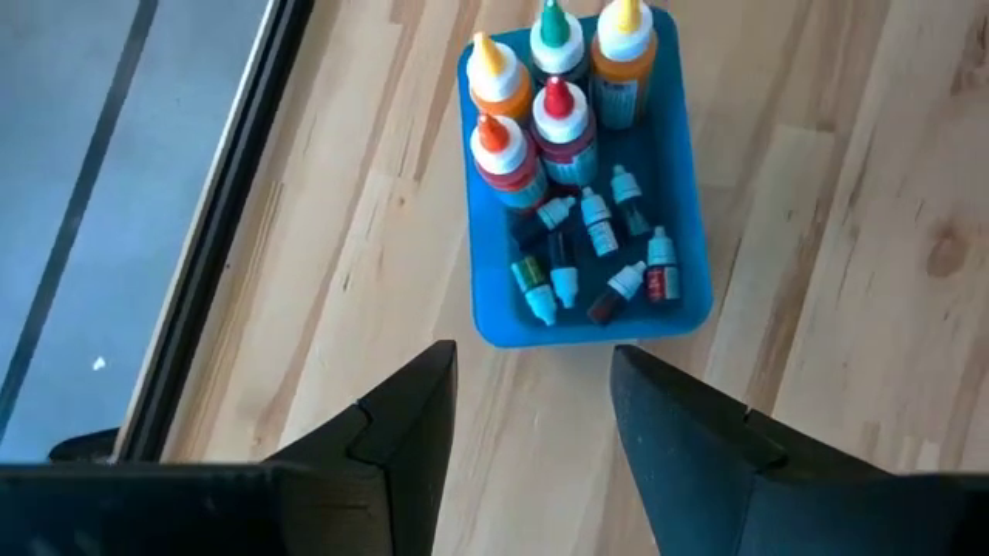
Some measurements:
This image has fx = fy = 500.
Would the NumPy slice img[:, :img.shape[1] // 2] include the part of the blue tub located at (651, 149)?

no

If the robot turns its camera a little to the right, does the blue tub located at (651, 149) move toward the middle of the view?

yes

